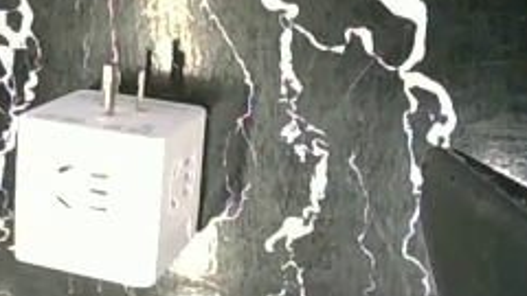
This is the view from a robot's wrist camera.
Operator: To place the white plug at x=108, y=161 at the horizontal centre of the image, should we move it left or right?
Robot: right
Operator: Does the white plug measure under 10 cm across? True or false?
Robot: true
